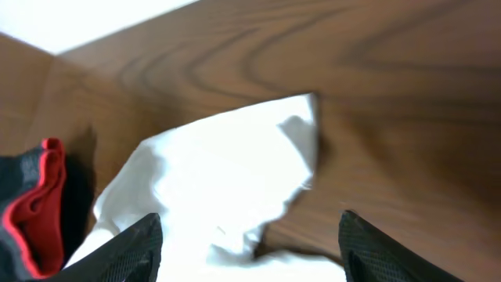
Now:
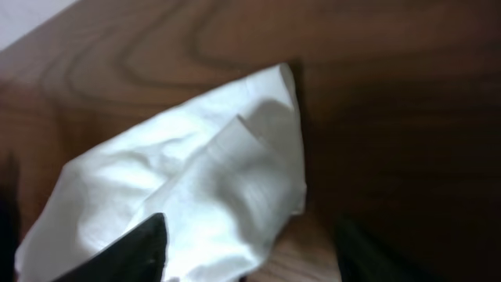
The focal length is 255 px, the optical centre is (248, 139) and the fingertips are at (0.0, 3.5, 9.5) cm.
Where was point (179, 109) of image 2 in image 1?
[234, 112]
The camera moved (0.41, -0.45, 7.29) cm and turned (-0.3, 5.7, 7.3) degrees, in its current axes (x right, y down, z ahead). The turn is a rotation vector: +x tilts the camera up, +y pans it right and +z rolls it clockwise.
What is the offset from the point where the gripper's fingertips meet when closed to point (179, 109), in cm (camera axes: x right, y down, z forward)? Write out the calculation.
Match in image 1: (234, 112)
Lens distortion: small
Corrected for the turn = (234, 112) rotated by (0.3, -5.7, -7.3) degrees = (205, 114)
Shift in x = 205 - 179 = 26 px
Pixels from centre = 205 - 248 = -43 px
Depth = (focal length · move right - pixels from centre · move ahead) / shift = (255 · 0.41 - (-43) · 7.29) / 26 = (104.55 - (-313.47)) / 26 = 418.02 / 26 = 16.1 cm
Right of the camera = (x - centre x) · depth / focal length = (179 - 248) · 16.1 / 255 = -4.4 cm
Down from the camera = (y - centre y) · depth / focal length = (109 - 139) · 16.1 / 255 = -1.9 cm
From the fingertips = (right, down, depth) - fingertips = (-4.4, -1.9, 16.1) - (0.0, 3.5, 9.5) = (-4.4, -5.4, 6.6) cm
Between the fingers? no
